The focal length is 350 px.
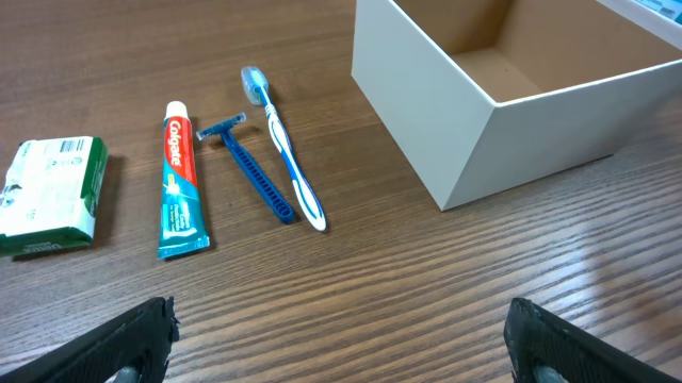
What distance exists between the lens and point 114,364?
0.07 metres

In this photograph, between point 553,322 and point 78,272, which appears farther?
point 78,272

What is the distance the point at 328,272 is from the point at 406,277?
0.05 meters

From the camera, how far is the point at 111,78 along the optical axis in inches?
13.63

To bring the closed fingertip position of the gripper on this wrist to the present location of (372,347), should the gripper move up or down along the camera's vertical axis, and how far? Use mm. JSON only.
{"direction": "down", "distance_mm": 58}

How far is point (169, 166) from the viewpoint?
0.847 feet

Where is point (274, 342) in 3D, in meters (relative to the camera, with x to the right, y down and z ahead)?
(-0.040, 0.089, 0.204)

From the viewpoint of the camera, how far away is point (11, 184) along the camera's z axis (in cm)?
23.2

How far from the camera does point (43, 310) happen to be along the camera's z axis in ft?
0.69

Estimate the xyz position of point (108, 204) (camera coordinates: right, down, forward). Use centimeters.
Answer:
(-17.5, 0.9, 25.6)

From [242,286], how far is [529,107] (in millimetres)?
203

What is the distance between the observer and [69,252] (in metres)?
0.23

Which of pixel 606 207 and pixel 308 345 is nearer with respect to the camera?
pixel 308 345

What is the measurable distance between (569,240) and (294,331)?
206mm

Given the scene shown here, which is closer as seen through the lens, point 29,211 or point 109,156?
point 29,211

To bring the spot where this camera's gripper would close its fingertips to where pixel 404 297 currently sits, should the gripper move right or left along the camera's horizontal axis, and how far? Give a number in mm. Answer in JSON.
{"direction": "right", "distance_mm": 41}

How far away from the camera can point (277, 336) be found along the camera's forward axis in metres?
0.21

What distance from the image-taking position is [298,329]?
20.9 cm

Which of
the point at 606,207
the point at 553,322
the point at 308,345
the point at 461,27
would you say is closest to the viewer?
the point at 553,322

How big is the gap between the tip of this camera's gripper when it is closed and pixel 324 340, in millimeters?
124

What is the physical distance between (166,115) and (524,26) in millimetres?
358

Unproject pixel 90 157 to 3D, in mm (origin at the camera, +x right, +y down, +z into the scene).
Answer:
(-186, -25, 252)

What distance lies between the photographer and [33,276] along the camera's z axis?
0.22 m

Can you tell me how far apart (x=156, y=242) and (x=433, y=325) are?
0.19m

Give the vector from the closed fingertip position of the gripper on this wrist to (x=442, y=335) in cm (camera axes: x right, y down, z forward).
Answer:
(6.2, 5.4, 11.4)

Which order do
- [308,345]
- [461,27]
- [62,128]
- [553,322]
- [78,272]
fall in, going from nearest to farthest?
[553,322] → [308,345] → [78,272] → [62,128] → [461,27]

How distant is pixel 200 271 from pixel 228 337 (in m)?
0.05
